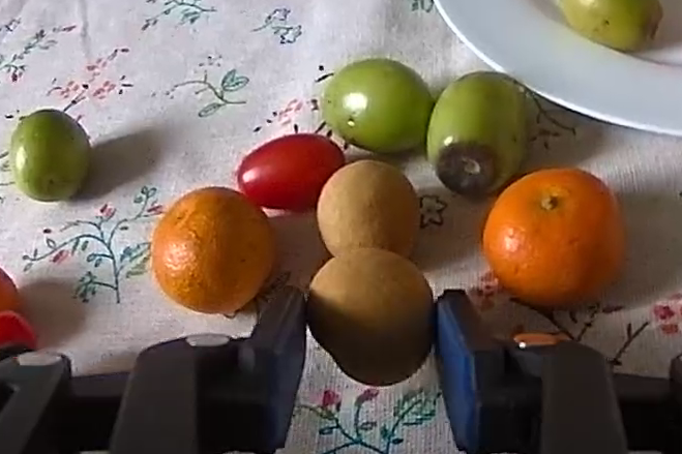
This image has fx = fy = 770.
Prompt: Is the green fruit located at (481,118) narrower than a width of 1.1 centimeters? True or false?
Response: False

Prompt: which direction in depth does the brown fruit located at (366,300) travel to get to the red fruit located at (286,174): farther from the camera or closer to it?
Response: farther

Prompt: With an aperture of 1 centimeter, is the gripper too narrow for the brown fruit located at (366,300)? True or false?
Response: True

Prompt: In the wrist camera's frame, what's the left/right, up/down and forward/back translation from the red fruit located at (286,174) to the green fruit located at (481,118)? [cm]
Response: right 5.1, up 1.5 and back 1.8

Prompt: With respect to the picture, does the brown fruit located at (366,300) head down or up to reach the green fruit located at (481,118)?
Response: up

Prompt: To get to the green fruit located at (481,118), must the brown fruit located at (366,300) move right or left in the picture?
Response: right

